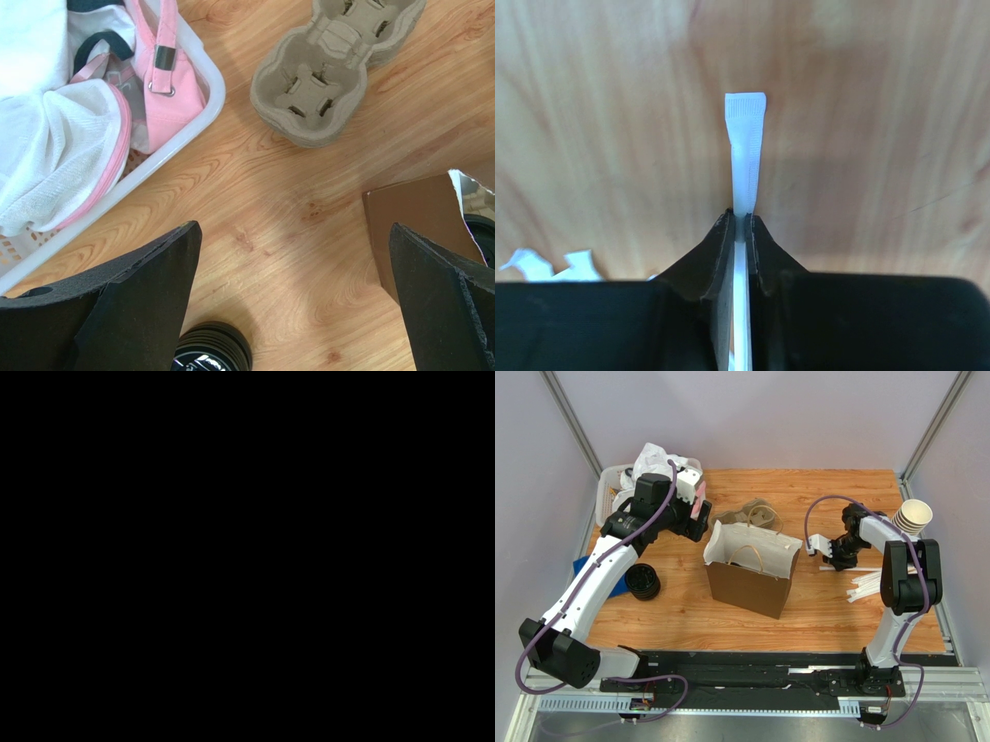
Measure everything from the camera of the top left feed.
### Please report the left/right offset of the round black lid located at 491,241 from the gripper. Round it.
The arm's lateral step to align the jaws with the round black lid located at 491,241 is 0.15 m to the right.

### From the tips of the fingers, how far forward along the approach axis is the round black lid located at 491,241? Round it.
Looking down the gripper's axis, the fingertips are behind the round black lid located at 491,241 by 0.05 m.

